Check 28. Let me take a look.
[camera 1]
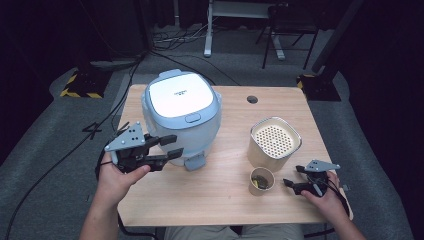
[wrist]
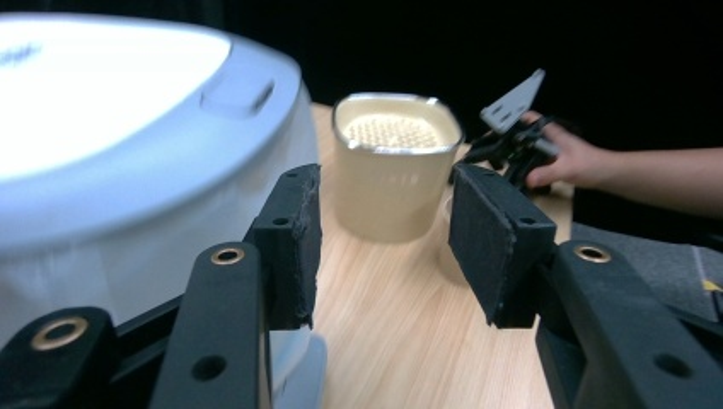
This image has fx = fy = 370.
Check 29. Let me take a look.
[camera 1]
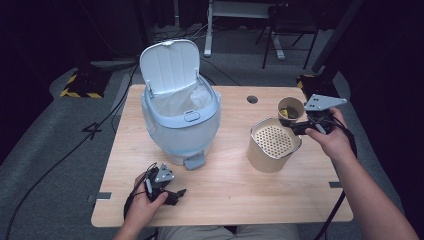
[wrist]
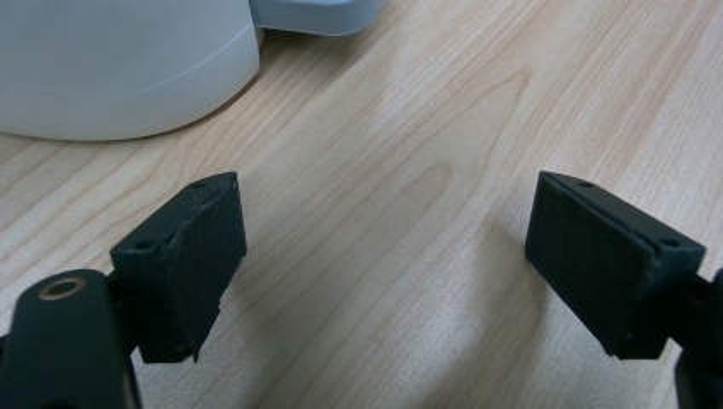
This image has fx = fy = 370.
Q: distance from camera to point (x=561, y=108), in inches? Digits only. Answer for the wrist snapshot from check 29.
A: 5
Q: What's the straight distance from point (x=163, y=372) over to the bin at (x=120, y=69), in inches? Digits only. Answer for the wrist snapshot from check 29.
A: 3
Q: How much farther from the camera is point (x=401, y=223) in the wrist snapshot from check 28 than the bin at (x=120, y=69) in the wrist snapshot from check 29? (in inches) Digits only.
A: 13
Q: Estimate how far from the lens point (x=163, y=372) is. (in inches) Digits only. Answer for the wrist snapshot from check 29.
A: 3
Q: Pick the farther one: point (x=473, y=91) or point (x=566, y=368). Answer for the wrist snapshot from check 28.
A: point (x=473, y=91)
